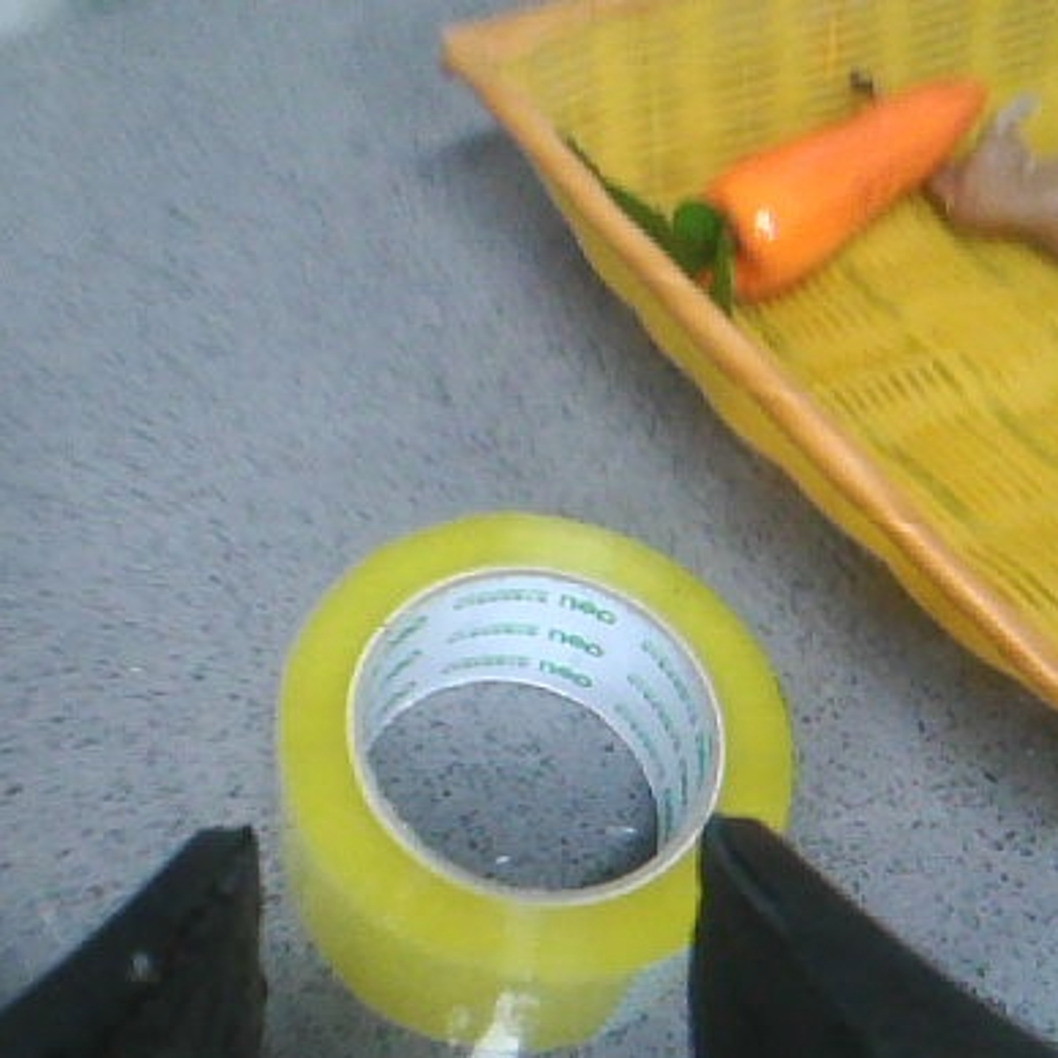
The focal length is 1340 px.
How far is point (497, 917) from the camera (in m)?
0.265
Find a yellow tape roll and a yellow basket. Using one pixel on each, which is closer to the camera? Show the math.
Yellow tape roll: at (563, 606), depth: about 32.4 cm
Yellow basket: at (969, 407), depth: about 41.6 cm
Compare the depths: 32.4 < 41.6
Answer: yellow tape roll
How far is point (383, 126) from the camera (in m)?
0.467
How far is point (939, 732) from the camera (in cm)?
35.8
